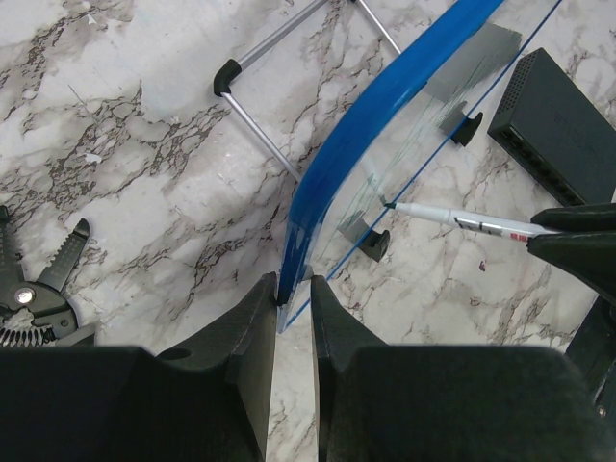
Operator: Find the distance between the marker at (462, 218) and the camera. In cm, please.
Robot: 20.0 cm.
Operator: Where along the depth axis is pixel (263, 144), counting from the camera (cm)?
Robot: 26.5 cm.
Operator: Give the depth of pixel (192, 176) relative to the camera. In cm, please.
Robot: 24.4 cm.
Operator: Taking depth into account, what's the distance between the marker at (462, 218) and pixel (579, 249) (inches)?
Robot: 2.1 in.
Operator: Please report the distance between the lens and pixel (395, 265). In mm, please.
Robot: 303 mm.
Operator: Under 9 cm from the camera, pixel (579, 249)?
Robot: No.
